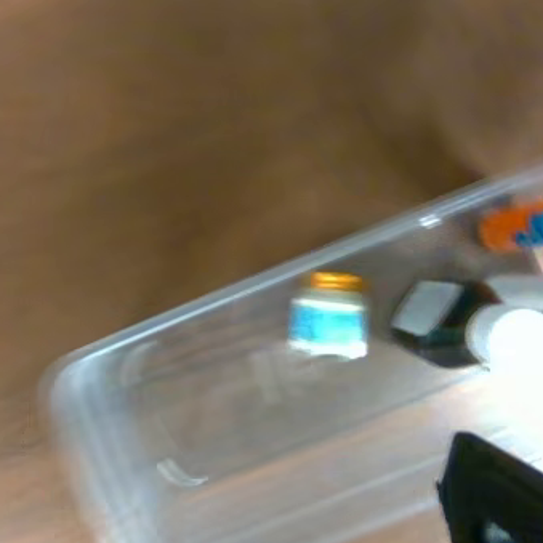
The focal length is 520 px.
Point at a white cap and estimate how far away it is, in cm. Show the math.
Pixel: (508, 332)
Edges: (510, 306), (510, 359)
Span in pixels = 359 − 306 = 53 px
Physical span ≈ 2.3 cm
Distance from the camera = focal length × physical span / span in pixels = 520 × 2.3 / 53 = 22.6 cm
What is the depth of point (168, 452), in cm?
34.0
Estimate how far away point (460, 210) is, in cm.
34.1
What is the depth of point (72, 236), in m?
0.338
